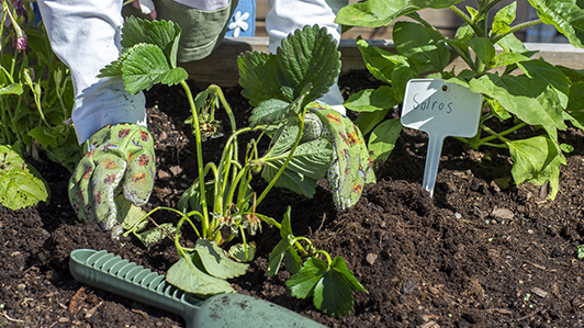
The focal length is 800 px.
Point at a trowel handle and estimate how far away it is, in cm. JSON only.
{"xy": [128, 281], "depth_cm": 75.8}
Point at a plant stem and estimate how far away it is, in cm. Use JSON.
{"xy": [199, 159], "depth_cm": 82.0}
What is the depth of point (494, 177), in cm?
100.0
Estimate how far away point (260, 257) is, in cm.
84.2
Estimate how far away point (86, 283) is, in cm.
78.1
